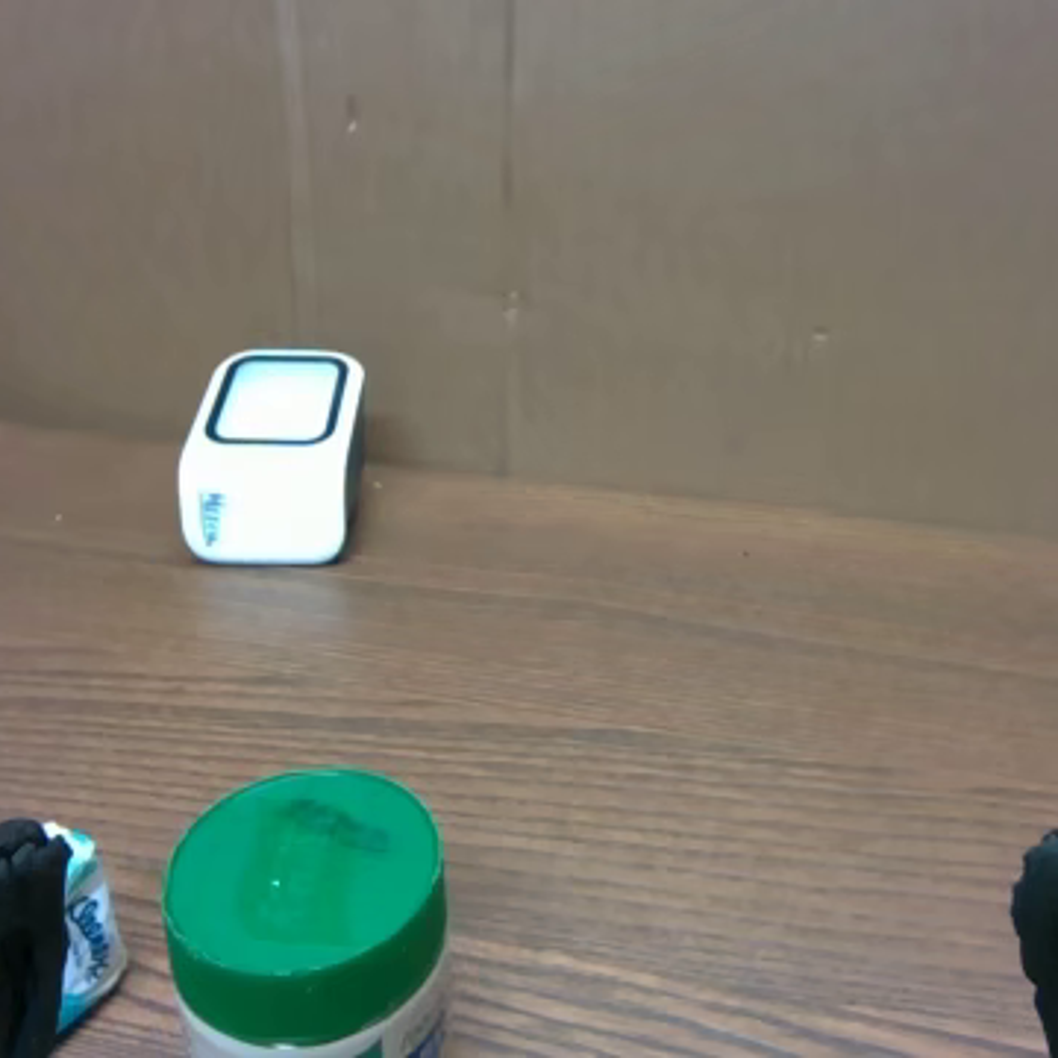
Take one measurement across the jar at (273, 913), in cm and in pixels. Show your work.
Actual size ≈ 6.1 cm
Edge pixels: (166, 913), (445, 913)
Size in the image = 445 - 166 = 279 px
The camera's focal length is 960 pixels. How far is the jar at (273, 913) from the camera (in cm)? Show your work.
Depth = focal length × actual size / size in the image = 960 × 6.1 / 279 = 21.0 cm
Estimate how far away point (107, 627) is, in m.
0.47
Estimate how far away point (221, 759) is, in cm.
38.3
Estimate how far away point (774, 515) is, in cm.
61.3
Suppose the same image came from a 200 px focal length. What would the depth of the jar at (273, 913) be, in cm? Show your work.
Depth = focal length × actual size / size in the image = 200 × 6.1 / 279 = 4.4 cm
